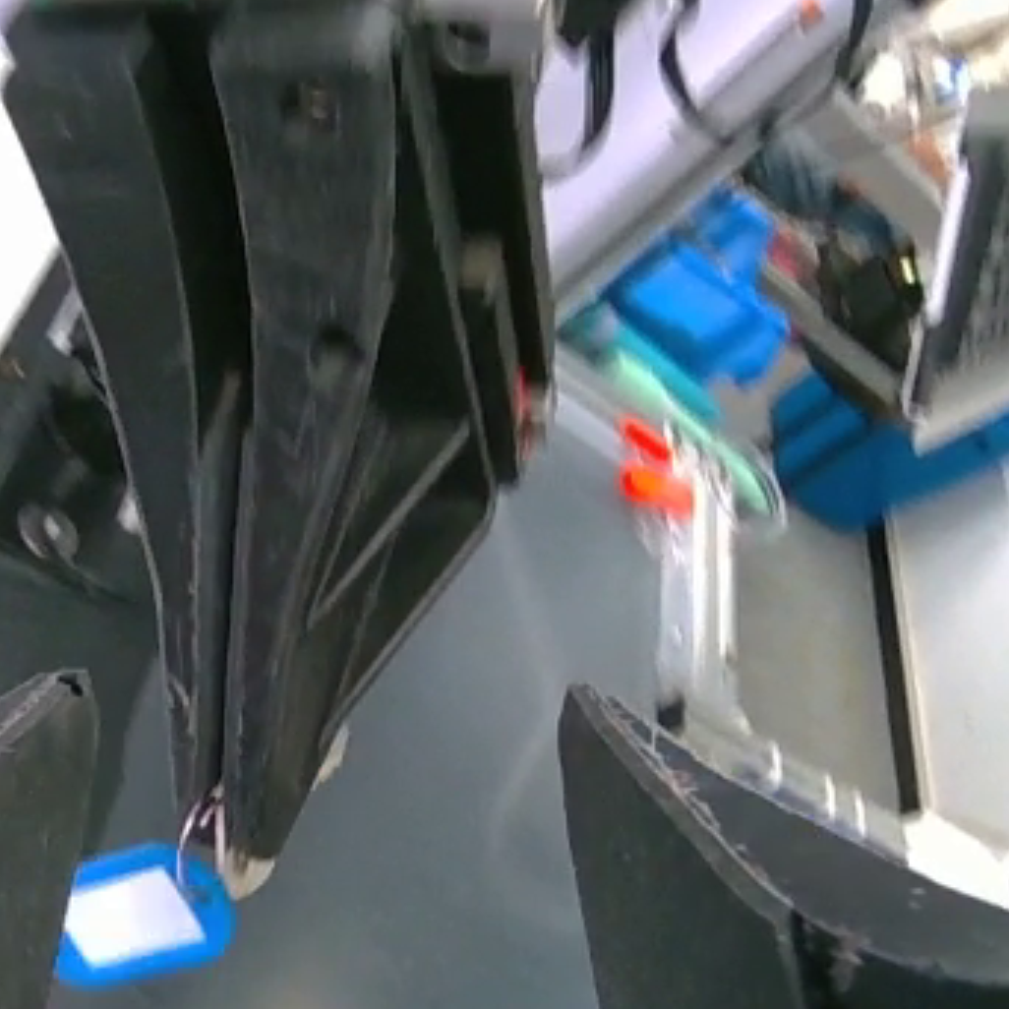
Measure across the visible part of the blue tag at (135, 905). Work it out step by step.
Actual size ≈ 2.1 cm
Edge pixels: (122, 849), (153, 975)
Apparent size = √((153 − 122)² + (975 − 849)²) = 130 px
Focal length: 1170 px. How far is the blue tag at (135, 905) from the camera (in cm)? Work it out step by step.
Distance from the camera = focal length × actual size / apparent size = 1170 × 2.1 / 130 = 18.9 cm
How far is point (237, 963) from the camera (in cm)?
59.2
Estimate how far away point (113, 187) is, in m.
0.160
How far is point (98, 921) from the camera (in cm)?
18.8
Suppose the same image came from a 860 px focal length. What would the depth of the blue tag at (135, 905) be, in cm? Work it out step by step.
Distance from the camera = focal length × actual size / apparent size = 860 × 2.1 / 130 = 13.9 cm
